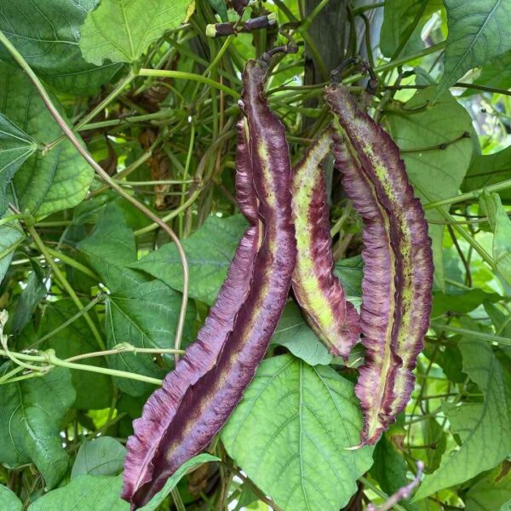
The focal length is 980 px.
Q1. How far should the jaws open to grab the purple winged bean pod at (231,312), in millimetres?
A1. Somewhere near 25 millimetres.

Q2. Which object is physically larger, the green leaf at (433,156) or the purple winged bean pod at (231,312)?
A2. The purple winged bean pod comes out bigger.

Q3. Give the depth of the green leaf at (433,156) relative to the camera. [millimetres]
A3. 435 millimetres or so.

